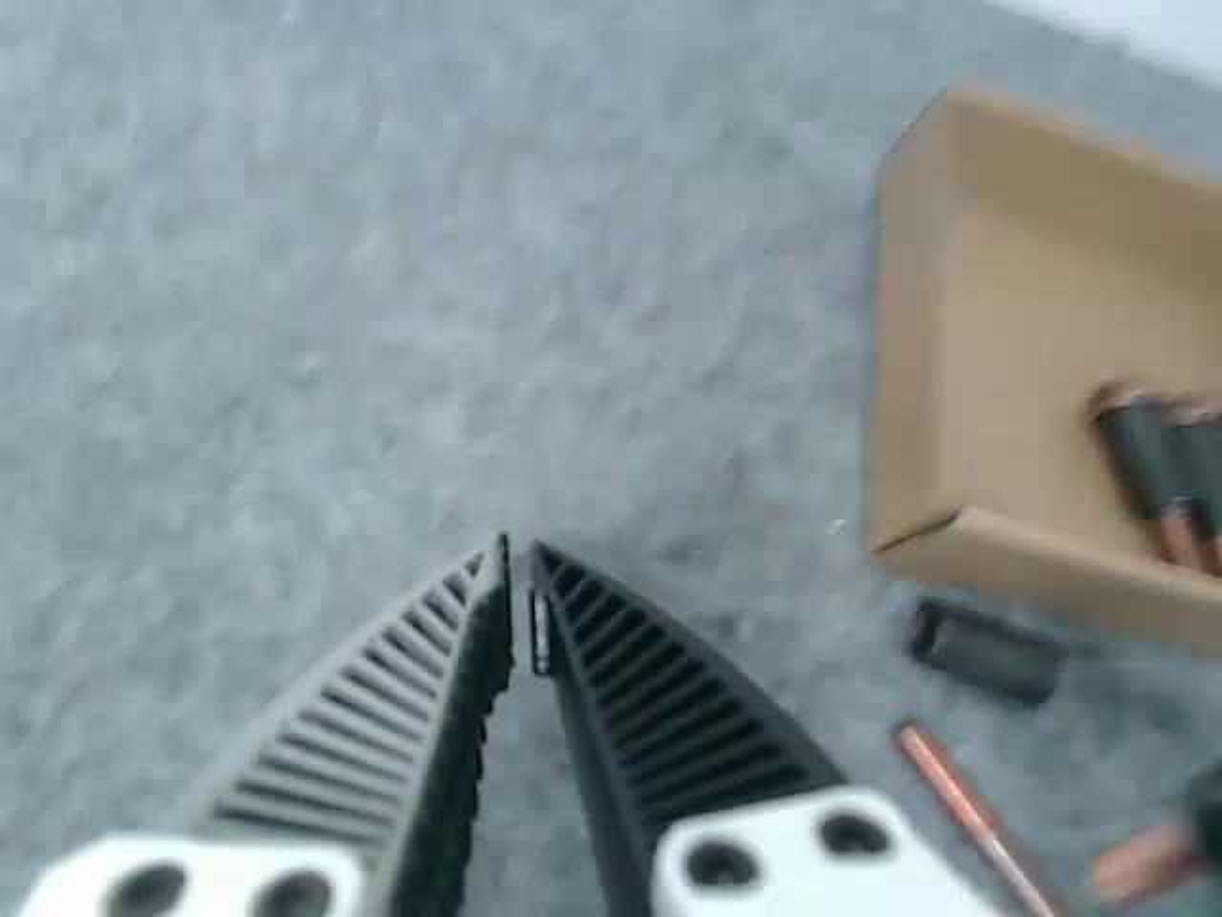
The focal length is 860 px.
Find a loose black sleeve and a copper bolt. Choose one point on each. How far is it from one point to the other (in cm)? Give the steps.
Loose black sleeve: at (984, 652), depth ≈ 21.1 cm
Copper bolt: at (965, 805), depth ≈ 20.0 cm
Offset across the image ≈ 3.4 cm
Depth offset = 21.1 - 20.0 = 1.1 cm
Straight-line distance = sqrt(offset across the image^2 + depth offset^2) = sqrt(3.4^2 + 1.1^2) = 3.6 cm
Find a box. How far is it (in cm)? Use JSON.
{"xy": [936, 383], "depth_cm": 21.6}
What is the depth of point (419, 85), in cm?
27.2
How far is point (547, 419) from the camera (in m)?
0.23
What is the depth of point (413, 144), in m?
0.26
